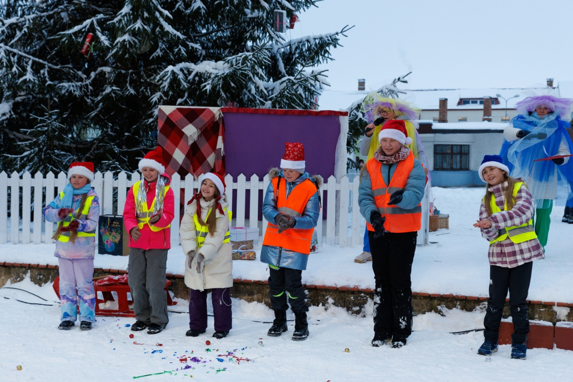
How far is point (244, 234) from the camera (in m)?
5.887
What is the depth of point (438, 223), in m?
8.312
